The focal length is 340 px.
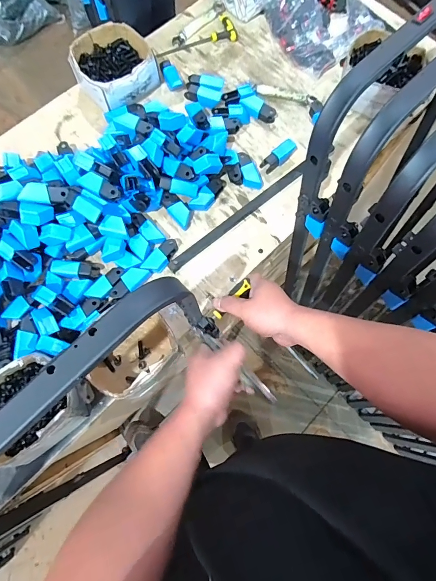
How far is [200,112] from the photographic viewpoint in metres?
0.74

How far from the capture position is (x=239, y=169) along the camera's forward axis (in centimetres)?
71.8

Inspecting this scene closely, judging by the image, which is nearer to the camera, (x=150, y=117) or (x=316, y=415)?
(x=150, y=117)

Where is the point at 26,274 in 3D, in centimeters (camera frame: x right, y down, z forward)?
(-35.5, -3.0, 63.1)

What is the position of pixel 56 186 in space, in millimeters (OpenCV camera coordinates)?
(-299, -194, 632)

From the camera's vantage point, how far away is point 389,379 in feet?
1.17

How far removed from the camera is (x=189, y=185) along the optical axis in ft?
2.21

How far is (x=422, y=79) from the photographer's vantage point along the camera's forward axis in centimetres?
44.1

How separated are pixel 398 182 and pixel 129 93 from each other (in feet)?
1.98

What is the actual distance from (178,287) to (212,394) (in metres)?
0.14

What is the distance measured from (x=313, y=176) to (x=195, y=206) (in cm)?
26.2

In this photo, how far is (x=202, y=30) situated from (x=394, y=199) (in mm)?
739

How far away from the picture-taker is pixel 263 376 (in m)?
1.34

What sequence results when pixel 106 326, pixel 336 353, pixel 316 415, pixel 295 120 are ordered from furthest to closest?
pixel 316 415 > pixel 295 120 > pixel 336 353 > pixel 106 326

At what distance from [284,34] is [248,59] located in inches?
4.25

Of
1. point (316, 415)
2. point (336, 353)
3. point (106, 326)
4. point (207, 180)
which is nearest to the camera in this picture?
point (106, 326)

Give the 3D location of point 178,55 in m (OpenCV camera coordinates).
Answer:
(-0.098, -0.584, 0.847)

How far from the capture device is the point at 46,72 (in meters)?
1.76

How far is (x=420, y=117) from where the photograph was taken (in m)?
0.85

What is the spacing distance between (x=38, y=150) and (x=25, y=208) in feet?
0.82

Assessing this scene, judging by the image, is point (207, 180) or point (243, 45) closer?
point (207, 180)

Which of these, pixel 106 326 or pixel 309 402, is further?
pixel 309 402

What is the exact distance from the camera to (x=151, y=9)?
3.765ft
